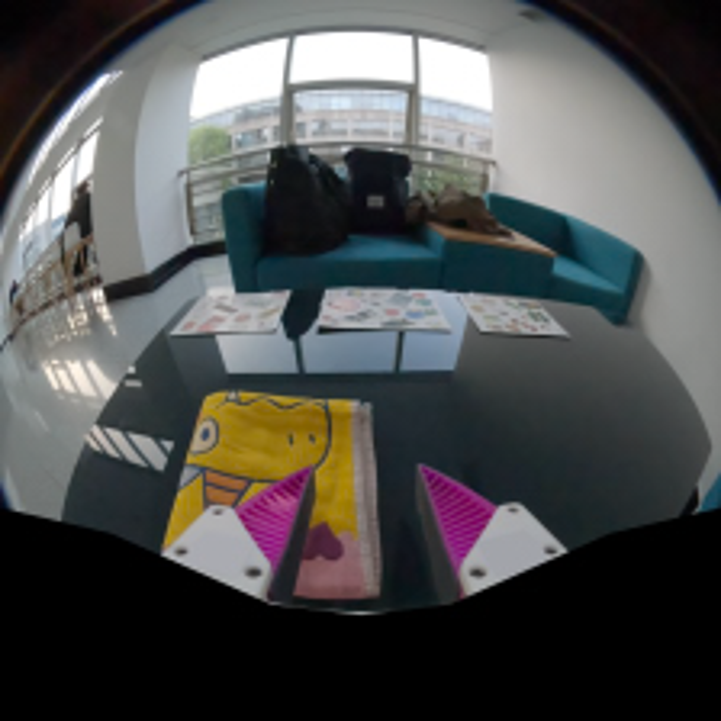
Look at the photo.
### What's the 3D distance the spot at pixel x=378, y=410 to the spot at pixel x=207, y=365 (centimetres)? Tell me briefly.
Approximately 24.2 cm.

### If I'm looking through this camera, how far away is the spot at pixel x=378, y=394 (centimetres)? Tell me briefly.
Close to 31.4 cm.

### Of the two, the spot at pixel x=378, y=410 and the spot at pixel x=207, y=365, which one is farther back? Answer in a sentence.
The spot at pixel x=207, y=365 is further.

